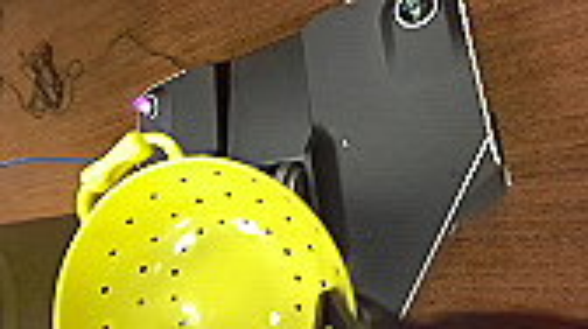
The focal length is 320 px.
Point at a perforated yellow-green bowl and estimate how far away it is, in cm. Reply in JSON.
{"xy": [201, 250], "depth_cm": 15.7}
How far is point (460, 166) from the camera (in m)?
0.385
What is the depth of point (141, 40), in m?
1.079
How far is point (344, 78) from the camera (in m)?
0.473
